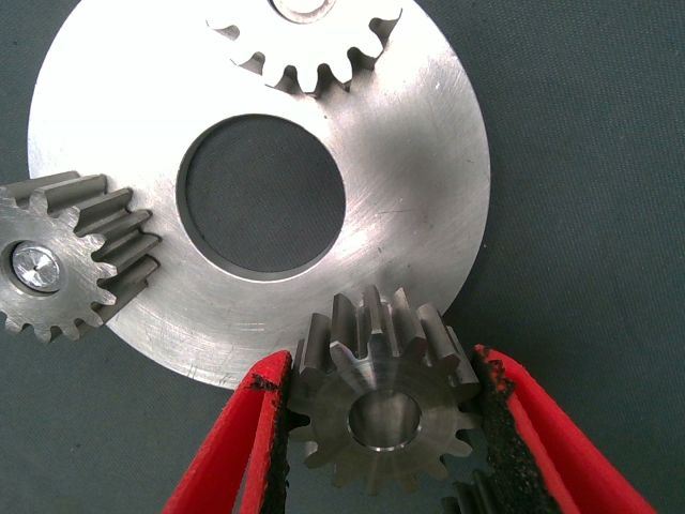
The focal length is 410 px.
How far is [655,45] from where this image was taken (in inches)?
4.67

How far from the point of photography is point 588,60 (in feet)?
0.39

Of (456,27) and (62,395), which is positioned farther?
(62,395)

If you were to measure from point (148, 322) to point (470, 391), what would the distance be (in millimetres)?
103

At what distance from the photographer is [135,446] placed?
15.6 cm

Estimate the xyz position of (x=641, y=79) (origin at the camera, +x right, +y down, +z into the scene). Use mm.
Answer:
(87, -51, 121)

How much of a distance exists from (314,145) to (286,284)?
4.4cm

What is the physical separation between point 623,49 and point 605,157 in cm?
3.1

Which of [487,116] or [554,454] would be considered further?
[487,116]

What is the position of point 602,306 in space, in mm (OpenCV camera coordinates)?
(88, 19, 142)

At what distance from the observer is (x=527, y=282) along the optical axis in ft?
0.45

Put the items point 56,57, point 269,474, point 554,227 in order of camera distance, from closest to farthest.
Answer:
point 269,474 → point 56,57 → point 554,227

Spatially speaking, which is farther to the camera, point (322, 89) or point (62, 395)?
point (62, 395)

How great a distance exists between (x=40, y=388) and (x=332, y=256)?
0.393ft

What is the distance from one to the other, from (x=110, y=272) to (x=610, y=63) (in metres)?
0.15

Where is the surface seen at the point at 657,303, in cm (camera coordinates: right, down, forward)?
(10.9, 1.9, 14.3)

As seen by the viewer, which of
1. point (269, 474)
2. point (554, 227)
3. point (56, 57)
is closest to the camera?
point (269, 474)

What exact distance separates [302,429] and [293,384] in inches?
0.40

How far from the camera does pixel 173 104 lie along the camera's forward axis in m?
0.11

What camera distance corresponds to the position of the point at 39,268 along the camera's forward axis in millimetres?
100

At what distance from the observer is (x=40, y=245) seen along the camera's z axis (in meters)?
0.10

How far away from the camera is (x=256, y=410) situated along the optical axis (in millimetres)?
79

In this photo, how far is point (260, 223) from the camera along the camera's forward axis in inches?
5.09
